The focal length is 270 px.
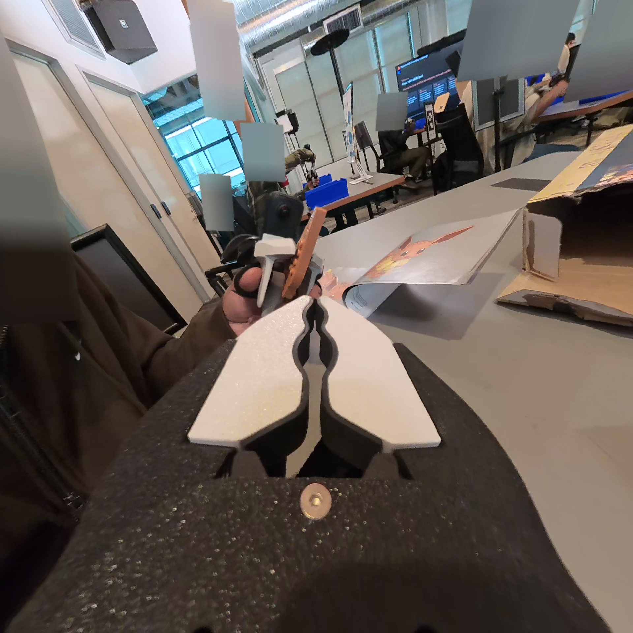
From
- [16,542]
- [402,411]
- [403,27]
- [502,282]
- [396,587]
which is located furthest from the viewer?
[403,27]

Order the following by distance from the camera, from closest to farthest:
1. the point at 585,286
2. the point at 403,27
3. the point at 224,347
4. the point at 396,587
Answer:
the point at 396,587, the point at 224,347, the point at 585,286, the point at 403,27

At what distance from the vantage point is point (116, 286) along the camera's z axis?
65.1 centimetres

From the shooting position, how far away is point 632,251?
0.267 metres

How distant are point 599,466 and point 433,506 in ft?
0.549

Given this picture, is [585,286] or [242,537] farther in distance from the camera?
[585,286]

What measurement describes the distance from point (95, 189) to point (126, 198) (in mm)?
345

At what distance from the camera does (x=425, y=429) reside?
6.7 cm

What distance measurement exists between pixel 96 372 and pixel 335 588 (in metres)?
0.334

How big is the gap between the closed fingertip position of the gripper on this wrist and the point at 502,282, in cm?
26.7

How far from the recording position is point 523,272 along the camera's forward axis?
300 mm

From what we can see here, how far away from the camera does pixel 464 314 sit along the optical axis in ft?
0.917

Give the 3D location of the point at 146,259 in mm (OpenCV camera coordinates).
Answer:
(-1645, -551, 2571)

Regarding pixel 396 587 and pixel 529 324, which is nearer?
pixel 396 587

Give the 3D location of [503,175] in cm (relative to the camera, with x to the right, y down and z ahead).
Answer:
(44.5, -33.5, 63.1)

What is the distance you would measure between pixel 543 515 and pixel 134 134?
4246mm

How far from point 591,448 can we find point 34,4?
4129 millimetres

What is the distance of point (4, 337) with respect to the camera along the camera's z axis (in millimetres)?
235

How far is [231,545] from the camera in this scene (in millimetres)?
44

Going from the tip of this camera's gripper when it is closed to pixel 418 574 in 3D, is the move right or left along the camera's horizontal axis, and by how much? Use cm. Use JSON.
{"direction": "right", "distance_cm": 1.7}

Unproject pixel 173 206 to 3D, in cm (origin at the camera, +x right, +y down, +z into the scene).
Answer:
(-180.4, -138.8, 335.2)

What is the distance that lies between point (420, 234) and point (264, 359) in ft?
1.002

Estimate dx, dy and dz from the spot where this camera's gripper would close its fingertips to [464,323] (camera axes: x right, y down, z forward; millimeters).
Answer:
(150, 16, 124)

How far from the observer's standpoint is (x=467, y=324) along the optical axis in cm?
26.7

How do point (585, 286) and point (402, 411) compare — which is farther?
point (585, 286)

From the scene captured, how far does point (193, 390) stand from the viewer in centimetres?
7.6

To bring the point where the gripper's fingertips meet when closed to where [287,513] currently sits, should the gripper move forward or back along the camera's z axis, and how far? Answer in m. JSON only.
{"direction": "back", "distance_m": 0.096}
